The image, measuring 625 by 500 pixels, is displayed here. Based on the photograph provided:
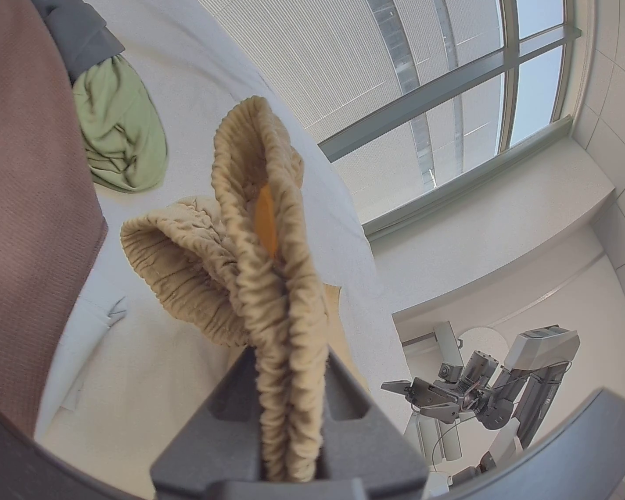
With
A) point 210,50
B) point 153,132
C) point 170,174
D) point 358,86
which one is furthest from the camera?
point 358,86

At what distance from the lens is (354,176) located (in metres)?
1.75

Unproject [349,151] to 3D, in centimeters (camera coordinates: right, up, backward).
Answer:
(26.1, 65.8, -145.4)

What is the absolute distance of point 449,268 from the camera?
1.90 meters

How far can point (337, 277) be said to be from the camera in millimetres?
575

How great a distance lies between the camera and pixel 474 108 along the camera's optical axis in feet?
4.45

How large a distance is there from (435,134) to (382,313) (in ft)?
4.67

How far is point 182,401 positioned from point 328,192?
890 millimetres

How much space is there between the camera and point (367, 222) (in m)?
2.15

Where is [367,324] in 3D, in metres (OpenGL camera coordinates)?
(0.165, -0.224, -0.672)

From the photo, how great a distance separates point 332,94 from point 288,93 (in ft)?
0.91

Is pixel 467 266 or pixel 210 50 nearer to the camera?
pixel 210 50

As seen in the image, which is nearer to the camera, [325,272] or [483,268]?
[325,272]

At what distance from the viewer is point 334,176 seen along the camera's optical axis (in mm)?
1332

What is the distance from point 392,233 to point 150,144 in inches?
87.62

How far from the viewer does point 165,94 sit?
0.720ft

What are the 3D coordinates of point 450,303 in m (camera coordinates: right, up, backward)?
(1.501, -0.610, -2.299)

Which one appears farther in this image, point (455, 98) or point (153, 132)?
point (455, 98)

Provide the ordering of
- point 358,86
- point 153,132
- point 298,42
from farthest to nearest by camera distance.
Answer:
point 358,86
point 298,42
point 153,132

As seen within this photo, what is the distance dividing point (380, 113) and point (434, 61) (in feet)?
1.69

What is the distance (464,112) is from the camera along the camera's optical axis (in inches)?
53.96

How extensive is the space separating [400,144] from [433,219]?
0.84 metres

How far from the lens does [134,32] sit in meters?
0.17
